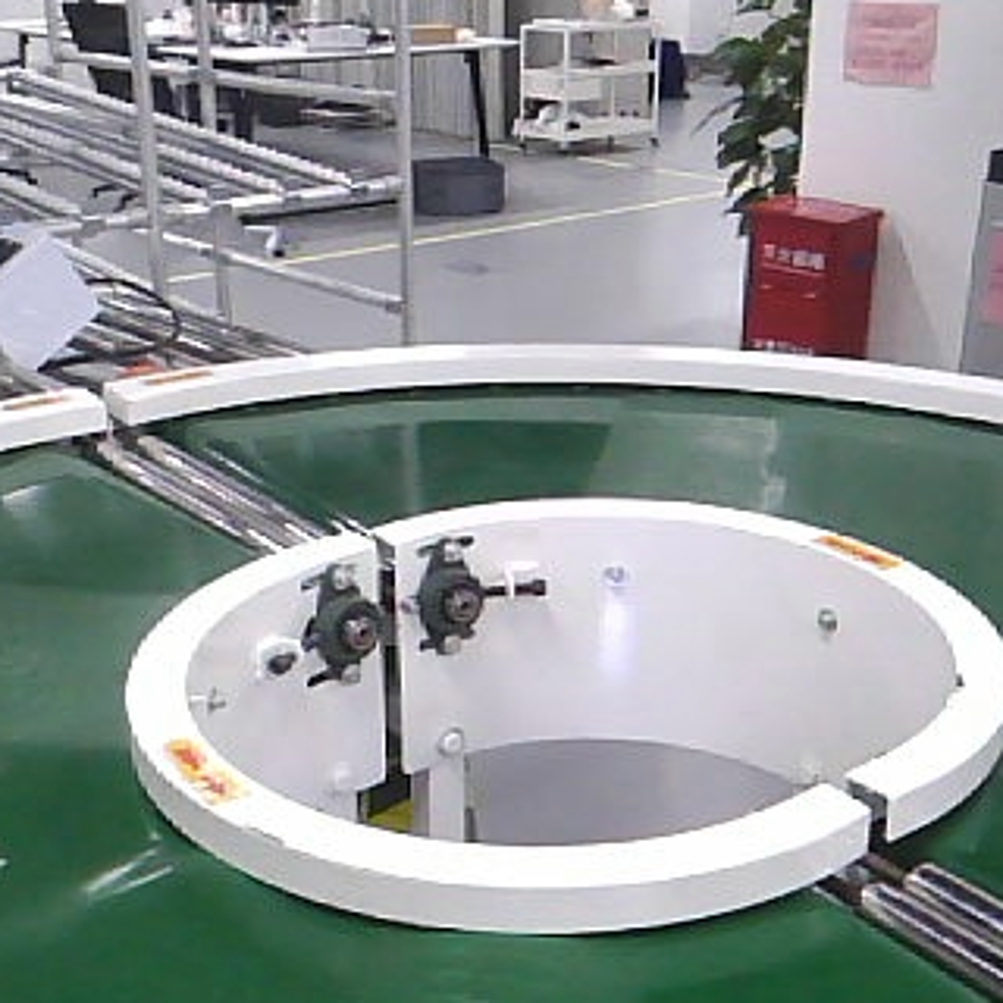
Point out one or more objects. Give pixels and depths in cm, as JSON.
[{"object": "white control box", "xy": [36, 293], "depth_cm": 208.0}]
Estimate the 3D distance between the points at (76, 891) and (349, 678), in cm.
43.4
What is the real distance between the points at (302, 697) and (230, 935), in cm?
43.5
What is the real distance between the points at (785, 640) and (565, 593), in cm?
20.2
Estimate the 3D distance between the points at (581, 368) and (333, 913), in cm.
111.0
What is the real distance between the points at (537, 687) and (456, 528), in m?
0.179
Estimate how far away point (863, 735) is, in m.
1.299
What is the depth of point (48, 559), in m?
1.381
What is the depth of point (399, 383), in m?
1.839
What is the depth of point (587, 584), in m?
1.401
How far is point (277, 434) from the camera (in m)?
1.776
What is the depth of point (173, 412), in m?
1.715
